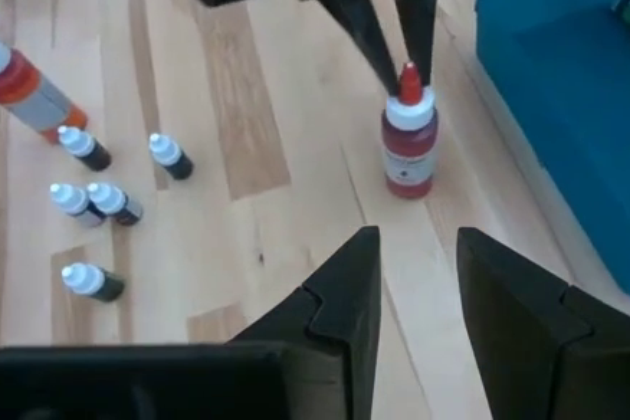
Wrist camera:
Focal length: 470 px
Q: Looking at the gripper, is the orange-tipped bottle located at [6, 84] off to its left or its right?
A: Left, no doubt.
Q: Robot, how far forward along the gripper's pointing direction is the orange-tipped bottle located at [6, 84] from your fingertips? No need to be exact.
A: 8 in.
